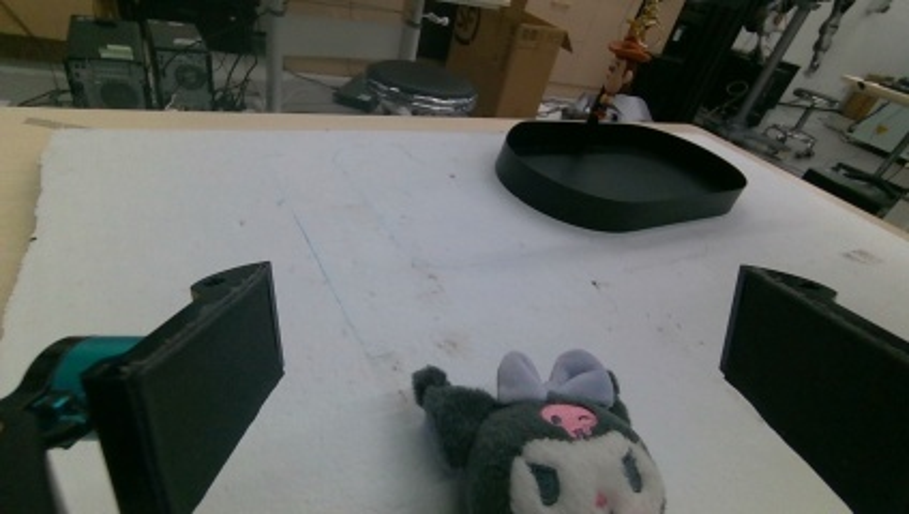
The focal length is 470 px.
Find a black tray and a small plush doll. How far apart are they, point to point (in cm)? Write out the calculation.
Black tray: at (616, 176), depth ≈ 49.0 cm
Small plush doll: at (543, 444), depth ≈ 14.8 cm
Difference in the image plane ≈ 20.3 cm
Depth difference = 49.0 - 14.8 = 34.2 cm
Total distance = sqrt(difference in the image plane^2 + depth difference^2) = sqrt(20.3^2 + 34.2^2) = 39.8 cm
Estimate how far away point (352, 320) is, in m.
0.241
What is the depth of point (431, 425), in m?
0.176
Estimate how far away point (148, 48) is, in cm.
133.2
